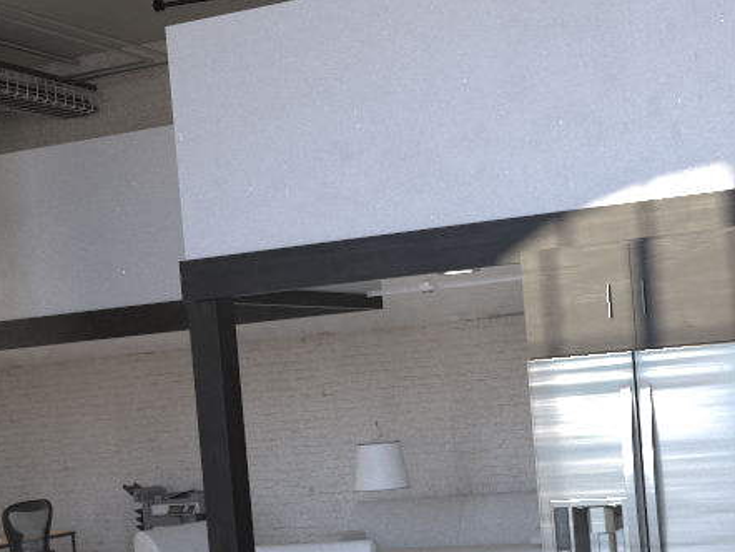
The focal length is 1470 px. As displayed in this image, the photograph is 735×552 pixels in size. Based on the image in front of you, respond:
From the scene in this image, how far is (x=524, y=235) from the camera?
630 cm

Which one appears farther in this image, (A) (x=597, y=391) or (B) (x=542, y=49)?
(B) (x=542, y=49)

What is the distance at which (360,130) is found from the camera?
6.70 metres

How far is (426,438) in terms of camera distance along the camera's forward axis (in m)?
13.0

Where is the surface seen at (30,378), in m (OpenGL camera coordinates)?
(-3.34, -1.03, -14.92)

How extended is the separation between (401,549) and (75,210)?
13.3 ft

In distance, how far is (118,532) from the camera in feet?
47.2

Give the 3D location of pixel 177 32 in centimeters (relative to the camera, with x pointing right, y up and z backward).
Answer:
(-88, 113, -715)

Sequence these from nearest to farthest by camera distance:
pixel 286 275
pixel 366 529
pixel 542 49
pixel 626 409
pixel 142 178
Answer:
1. pixel 626 409
2. pixel 542 49
3. pixel 286 275
4. pixel 142 178
5. pixel 366 529

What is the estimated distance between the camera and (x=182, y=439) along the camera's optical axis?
14102 millimetres

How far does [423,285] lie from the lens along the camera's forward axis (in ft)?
27.3

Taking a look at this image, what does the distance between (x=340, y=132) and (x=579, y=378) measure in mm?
1865

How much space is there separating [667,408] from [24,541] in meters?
7.74

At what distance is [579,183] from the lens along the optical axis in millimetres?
6222

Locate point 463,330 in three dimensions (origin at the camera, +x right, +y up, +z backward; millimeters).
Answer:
(832, -470, -12831)

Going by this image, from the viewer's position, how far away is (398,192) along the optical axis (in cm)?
661

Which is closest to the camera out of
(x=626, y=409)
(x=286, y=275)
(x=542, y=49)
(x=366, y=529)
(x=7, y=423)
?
(x=626, y=409)

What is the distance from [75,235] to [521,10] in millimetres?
4422

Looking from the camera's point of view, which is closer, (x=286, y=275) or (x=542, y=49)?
(x=542, y=49)

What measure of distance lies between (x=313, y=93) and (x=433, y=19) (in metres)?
0.66

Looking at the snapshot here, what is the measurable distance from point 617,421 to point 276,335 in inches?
299

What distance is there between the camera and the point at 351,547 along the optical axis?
9209 mm

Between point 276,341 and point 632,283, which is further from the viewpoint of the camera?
point 276,341
